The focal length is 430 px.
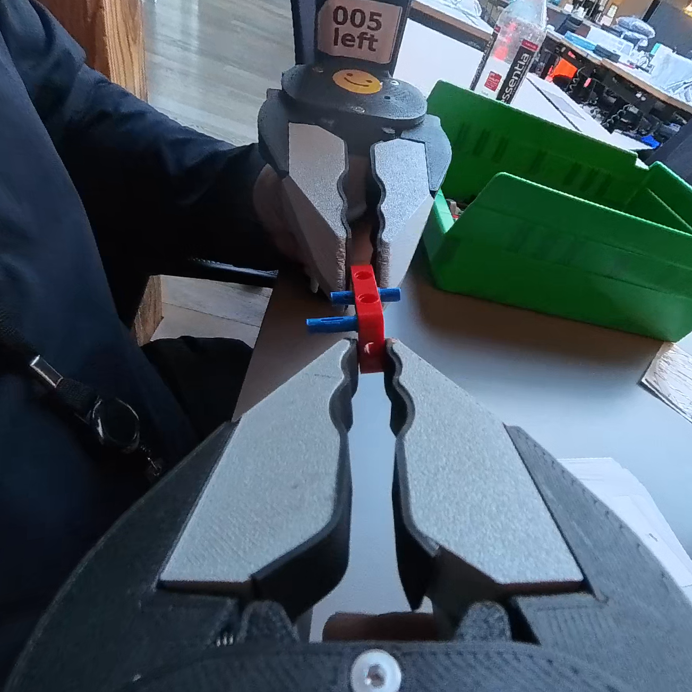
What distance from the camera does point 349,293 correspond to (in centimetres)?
15.1

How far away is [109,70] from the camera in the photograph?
753 millimetres

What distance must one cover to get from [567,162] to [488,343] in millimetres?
286

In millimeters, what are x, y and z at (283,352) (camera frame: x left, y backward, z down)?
(36, -260, 5)

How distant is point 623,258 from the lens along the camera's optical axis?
1.081 feet

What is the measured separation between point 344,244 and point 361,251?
87 mm

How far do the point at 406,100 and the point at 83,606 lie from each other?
0.805 ft

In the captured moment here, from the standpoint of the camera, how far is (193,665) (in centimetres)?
4.9

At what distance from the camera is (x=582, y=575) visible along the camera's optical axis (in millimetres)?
60

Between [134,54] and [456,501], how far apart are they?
1005mm

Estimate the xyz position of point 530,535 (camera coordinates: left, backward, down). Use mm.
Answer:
(-31, -67, 32)

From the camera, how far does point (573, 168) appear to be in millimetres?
484

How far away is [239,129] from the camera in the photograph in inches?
99.29

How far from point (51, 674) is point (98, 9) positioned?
894 millimetres

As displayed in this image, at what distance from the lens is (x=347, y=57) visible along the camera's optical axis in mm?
244

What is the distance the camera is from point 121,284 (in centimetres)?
44.0

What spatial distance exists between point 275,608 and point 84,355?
222mm

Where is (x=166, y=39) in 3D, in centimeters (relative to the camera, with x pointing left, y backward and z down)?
(121.8, -327.4, -210.0)
